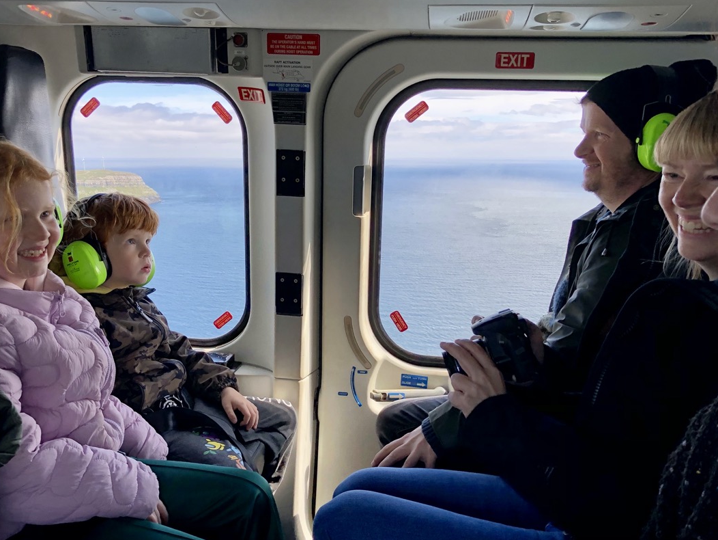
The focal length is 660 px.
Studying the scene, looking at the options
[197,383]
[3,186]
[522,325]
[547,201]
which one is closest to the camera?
[3,186]

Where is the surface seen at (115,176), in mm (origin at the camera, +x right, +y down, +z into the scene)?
(-1224, -468, 3279)

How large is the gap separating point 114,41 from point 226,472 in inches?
76.1

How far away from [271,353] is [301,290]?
0.42 metres

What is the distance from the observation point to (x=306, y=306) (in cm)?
309

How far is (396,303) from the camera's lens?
3280mm

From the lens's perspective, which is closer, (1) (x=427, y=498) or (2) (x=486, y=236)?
(1) (x=427, y=498)

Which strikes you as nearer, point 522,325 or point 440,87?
point 522,325

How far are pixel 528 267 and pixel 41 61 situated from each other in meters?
2.37

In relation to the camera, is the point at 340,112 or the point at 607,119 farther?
the point at 340,112

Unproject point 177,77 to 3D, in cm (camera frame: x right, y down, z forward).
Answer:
(-86, -91, 310)

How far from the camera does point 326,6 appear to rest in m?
2.30

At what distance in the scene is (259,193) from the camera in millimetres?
3131

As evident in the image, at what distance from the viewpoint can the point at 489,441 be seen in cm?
162

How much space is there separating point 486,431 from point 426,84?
183 centimetres

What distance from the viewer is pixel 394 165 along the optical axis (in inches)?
123

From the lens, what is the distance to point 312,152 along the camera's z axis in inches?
118

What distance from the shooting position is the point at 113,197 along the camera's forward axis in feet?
7.84

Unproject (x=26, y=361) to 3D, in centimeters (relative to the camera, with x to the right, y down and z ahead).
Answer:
(-84, 23, 163)

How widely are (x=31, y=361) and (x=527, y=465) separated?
4.06 feet

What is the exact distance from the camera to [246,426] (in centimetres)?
265

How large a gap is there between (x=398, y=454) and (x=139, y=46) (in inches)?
78.8

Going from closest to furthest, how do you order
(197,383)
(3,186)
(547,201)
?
1. (3,186)
2. (197,383)
3. (547,201)
